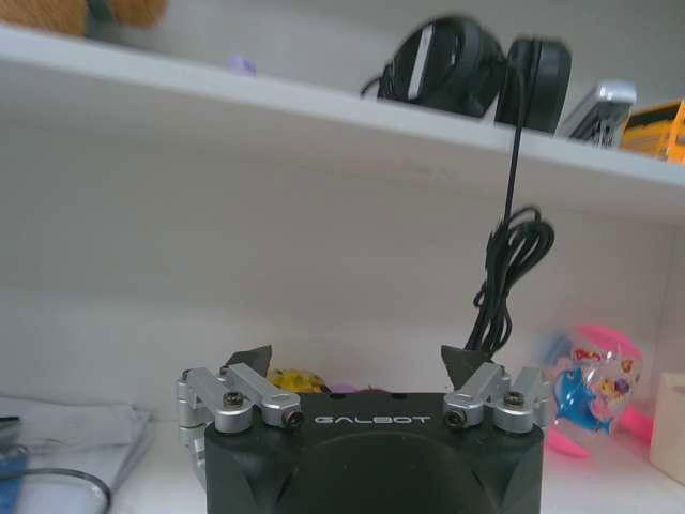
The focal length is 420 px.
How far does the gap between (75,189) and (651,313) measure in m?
0.813

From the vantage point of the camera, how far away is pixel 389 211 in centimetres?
53.8

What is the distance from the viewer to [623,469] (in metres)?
0.524

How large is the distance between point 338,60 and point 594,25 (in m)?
0.373

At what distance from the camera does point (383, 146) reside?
1.120ft

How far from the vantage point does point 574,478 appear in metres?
0.489

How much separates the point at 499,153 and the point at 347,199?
23.7 cm

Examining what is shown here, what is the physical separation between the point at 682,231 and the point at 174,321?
73.7 centimetres

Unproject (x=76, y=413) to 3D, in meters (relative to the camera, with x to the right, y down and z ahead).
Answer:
(-0.280, 0.165, 0.443)

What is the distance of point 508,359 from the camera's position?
1.961ft

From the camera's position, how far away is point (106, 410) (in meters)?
0.464

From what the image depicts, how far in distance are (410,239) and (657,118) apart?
294 mm

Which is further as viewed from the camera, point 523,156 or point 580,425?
point 580,425

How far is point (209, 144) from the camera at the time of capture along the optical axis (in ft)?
1.405

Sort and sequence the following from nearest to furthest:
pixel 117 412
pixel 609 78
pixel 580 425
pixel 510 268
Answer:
pixel 510 268 → pixel 117 412 → pixel 580 425 → pixel 609 78

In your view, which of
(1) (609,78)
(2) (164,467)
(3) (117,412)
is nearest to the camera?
(2) (164,467)

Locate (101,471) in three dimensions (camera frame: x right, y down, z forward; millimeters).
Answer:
(-200, 179, 349)

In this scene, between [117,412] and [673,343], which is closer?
[117,412]

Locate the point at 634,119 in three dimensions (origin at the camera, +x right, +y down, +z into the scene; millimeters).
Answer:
(332, -157, 464)

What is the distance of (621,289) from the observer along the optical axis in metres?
0.624

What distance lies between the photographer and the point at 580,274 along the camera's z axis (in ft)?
1.993

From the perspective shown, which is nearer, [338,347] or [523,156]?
[523,156]

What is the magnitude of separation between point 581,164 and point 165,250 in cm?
42.9
